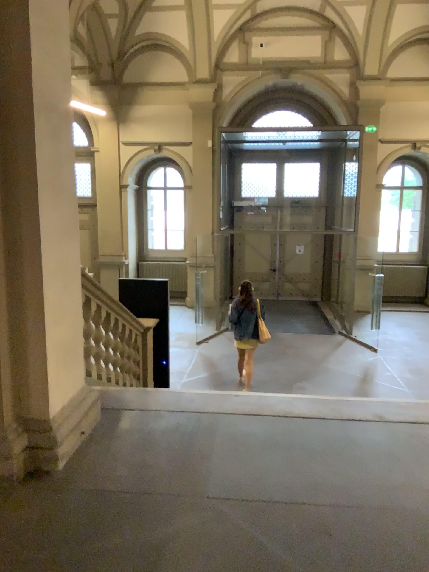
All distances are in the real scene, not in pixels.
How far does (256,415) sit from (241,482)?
2.81ft

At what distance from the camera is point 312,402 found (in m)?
3.59

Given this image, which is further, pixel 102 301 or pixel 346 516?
pixel 102 301

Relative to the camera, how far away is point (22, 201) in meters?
2.58

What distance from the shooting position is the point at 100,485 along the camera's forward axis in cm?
254

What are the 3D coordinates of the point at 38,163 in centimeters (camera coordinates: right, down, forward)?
(-98, -67, 259)

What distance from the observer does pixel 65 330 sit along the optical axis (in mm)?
2898

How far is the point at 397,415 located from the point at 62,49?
3.18 meters

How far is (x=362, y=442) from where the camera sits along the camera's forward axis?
9.90 ft

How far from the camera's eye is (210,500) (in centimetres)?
241

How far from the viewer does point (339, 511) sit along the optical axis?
7.65 feet

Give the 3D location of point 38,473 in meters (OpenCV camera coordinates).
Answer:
(-1.00, 1.06, 2.64)

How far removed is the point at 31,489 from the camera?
250 centimetres

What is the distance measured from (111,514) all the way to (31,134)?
6.58 ft

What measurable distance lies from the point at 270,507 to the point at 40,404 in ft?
4.53

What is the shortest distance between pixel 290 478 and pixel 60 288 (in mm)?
1725

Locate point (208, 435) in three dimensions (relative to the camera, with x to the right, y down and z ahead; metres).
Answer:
(-0.05, 1.00, 3.09)

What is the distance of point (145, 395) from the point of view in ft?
12.3

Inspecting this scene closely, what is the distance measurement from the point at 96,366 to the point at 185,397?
52.8 inches
